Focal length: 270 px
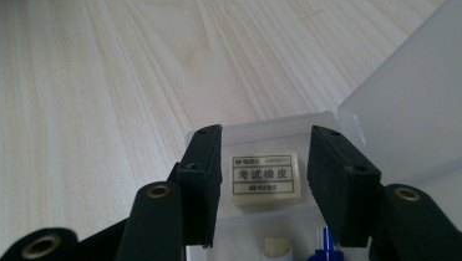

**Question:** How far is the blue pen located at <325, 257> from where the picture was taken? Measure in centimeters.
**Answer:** 10.9 cm

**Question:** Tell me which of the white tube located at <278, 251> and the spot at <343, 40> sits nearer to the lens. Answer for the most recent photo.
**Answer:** the white tube located at <278, 251>

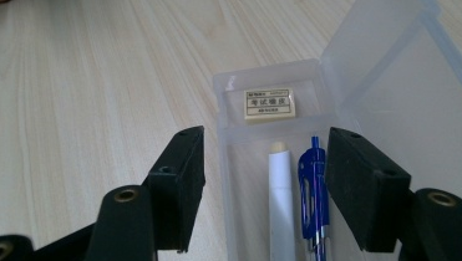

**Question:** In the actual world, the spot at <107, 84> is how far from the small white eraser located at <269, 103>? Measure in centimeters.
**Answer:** 13.1 cm

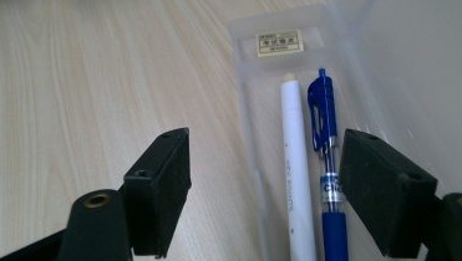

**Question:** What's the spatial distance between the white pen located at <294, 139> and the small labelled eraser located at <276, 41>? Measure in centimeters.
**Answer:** 7.7 cm

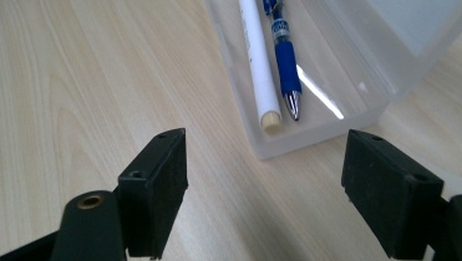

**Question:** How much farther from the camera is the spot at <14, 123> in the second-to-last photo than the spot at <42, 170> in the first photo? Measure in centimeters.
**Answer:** 6.0 cm

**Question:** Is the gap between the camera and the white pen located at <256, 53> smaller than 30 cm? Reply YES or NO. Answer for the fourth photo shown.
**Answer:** YES

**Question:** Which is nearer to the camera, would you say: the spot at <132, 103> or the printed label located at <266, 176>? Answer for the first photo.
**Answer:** the printed label located at <266, 176>

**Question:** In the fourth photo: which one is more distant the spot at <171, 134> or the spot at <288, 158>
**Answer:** the spot at <288, 158>

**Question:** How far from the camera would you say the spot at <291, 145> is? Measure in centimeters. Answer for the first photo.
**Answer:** 14.2 cm

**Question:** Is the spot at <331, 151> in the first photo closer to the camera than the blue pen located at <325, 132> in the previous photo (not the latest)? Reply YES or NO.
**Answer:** YES

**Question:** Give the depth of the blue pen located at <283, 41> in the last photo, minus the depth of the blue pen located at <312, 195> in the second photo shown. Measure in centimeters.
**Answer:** 2.2 cm

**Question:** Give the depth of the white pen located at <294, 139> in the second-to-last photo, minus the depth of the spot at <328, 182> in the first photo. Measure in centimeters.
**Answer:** 8.0 cm

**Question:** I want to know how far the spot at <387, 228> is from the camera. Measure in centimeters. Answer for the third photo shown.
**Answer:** 7.2 cm

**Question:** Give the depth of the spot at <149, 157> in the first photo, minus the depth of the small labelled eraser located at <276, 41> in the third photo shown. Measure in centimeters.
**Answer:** -4.2 cm

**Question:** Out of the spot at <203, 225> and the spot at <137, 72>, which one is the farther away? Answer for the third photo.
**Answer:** the spot at <137, 72>

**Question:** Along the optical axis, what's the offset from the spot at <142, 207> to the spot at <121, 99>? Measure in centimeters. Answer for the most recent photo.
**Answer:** 12.5 cm

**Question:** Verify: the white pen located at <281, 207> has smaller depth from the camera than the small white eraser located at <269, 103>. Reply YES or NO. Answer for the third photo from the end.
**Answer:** YES

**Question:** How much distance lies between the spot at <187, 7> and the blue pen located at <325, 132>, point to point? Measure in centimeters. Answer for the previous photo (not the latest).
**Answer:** 17.2 cm

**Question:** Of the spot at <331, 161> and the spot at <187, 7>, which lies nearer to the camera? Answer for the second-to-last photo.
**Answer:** the spot at <331, 161>

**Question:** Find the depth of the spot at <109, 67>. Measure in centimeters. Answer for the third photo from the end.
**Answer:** 22.3 cm

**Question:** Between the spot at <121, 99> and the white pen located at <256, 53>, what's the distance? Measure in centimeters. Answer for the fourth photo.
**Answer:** 10.0 cm

